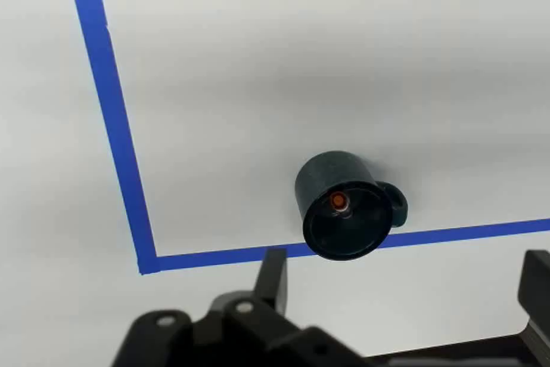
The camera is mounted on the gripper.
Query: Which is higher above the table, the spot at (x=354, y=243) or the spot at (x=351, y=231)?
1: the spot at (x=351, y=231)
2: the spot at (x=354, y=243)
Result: 2
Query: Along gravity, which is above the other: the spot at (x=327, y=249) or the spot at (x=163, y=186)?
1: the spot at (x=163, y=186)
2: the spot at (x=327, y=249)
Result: 2
